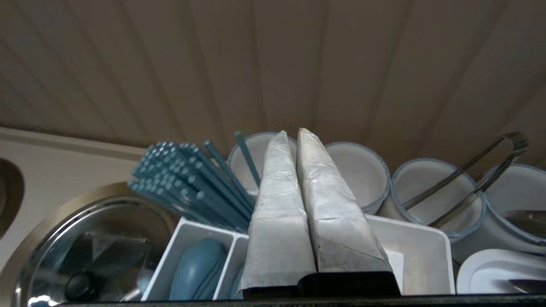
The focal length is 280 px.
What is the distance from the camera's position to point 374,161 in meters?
0.362

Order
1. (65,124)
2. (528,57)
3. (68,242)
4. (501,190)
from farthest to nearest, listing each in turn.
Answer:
1. (65,124)
2. (68,242)
3. (501,190)
4. (528,57)

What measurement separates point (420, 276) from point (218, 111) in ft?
1.070

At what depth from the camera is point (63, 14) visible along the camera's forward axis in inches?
12.68

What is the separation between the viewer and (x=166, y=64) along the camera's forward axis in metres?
0.350

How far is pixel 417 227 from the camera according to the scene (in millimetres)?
296

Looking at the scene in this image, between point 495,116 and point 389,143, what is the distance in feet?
0.385

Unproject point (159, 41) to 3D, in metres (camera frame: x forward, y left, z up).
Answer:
(0.325, 0.137, 0.134)

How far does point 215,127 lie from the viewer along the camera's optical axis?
0.434m

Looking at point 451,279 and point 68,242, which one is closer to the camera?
point 451,279

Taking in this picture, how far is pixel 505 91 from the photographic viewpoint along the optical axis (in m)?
0.276

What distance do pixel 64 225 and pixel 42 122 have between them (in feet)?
0.735

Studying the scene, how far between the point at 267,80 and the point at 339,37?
101 millimetres

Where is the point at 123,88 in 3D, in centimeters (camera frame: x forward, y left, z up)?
(40.4, 22.3, 9.8)

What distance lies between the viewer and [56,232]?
447mm

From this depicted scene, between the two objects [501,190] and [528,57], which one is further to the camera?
[501,190]

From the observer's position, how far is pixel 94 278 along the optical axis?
39.7cm

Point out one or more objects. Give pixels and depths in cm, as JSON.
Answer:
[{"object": "blue chopsticks", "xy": [187, 179], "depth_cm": 24.9}, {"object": "white cutlery caddy", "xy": [192, 232], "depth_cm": 30.1}]
